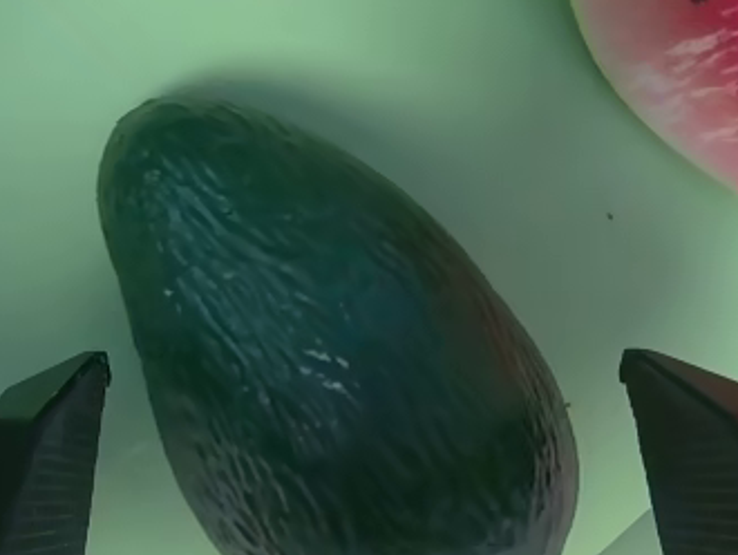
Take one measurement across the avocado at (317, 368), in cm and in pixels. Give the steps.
Actual size: about 5.2 cm
Edge pixels: (174, 473), (469, 258)
Apparent size = sqrt((469 - 174)^2 + (473 - 258)^2) = 365 px
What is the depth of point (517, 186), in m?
0.16
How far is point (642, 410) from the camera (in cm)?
12.0
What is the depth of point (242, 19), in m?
0.14
